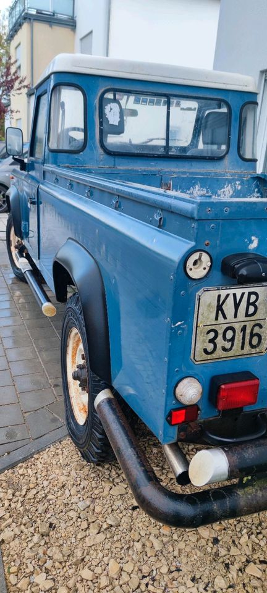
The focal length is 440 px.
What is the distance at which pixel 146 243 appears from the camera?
64.4 inches

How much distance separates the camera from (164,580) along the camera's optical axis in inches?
78.3

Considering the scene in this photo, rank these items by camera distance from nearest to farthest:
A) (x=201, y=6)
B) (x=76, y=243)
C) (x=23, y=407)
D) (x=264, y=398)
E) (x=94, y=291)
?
(x=264, y=398) → (x=94, y=291) → (x=76, y=243) → (x=23, y=407) → (x=201, y=6)

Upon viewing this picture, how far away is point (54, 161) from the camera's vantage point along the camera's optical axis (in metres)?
3.50

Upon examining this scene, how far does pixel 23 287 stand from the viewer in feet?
19.5

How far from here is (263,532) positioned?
2246mm

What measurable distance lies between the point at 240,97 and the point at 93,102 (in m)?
1.36

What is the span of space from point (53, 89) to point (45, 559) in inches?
123

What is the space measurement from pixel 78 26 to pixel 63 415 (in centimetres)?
1766

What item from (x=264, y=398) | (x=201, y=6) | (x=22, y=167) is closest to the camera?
(x=264, y=398)

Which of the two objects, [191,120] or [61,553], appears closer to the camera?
[61,553]

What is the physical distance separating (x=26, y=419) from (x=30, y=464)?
0.46 metres

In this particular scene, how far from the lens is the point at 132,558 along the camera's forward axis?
2084mm

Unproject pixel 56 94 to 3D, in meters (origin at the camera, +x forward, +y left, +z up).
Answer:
(3.41, 0.60, 1.56)

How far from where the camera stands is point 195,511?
1.54 m

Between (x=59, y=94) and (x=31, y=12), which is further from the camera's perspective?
(x=31, y=12)

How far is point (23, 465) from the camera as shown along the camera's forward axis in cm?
267

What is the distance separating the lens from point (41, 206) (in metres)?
3.76

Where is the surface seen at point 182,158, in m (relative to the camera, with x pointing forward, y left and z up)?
(3.74, -0.41, 1.17)

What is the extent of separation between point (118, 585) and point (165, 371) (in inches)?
44.2

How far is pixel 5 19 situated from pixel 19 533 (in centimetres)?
2391

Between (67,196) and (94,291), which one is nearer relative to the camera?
(94,291)

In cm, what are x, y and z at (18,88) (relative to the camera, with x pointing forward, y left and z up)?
(1792, 466, 848)
